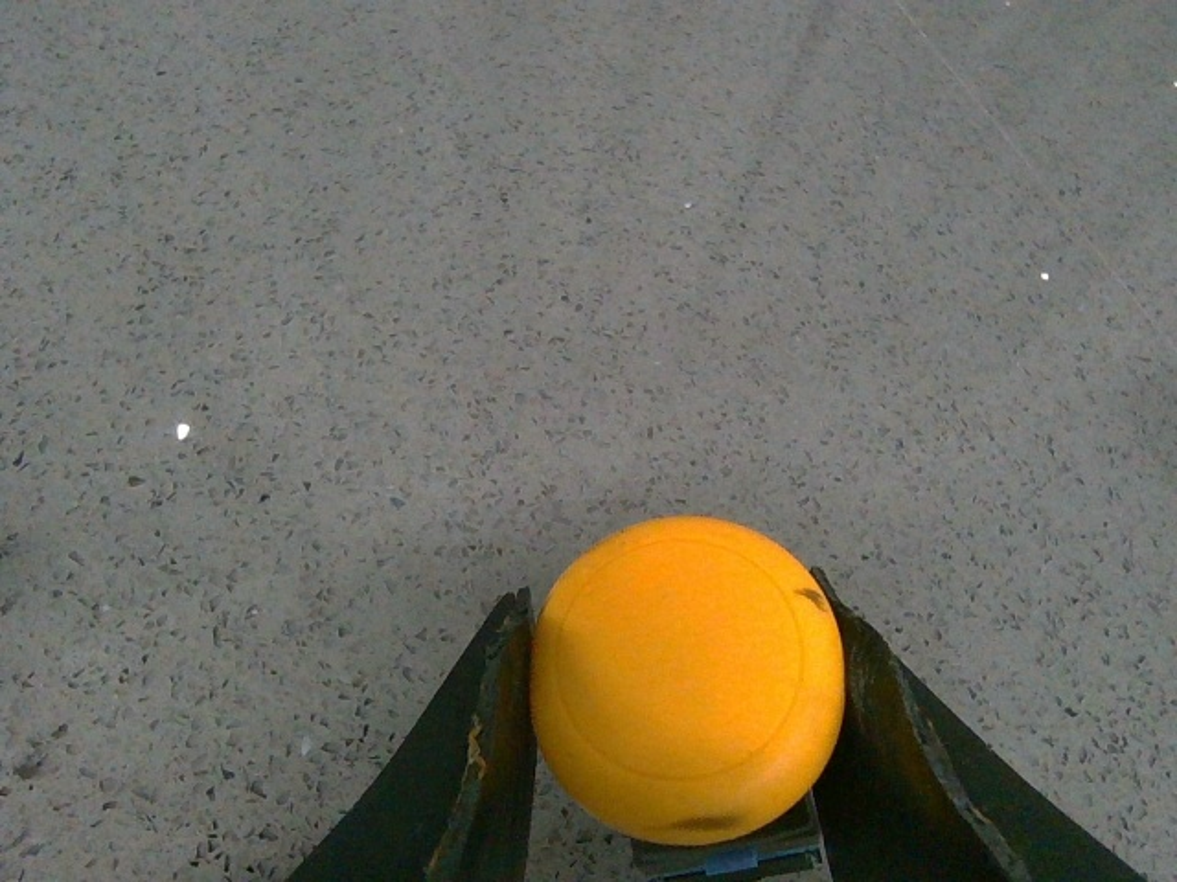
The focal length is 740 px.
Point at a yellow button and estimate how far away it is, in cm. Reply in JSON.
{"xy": [688, 697], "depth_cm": 7.9}
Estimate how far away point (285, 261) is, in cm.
21.8
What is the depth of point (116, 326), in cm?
19.6
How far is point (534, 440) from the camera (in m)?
0.20
